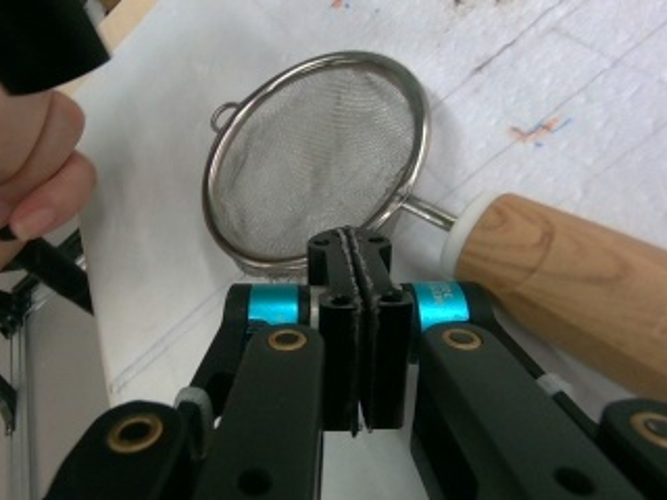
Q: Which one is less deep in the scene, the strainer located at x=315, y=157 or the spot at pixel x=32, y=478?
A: It's the strainer located at x=315, y=157.
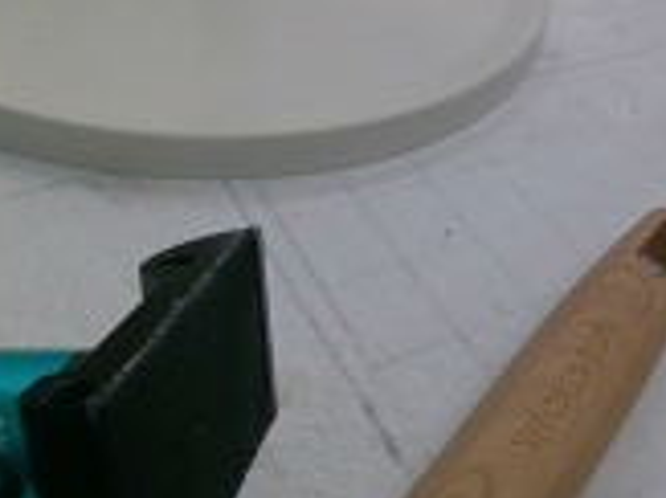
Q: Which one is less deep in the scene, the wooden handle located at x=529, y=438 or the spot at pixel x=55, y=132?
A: It's the wooden handle located at x=529, y=438.
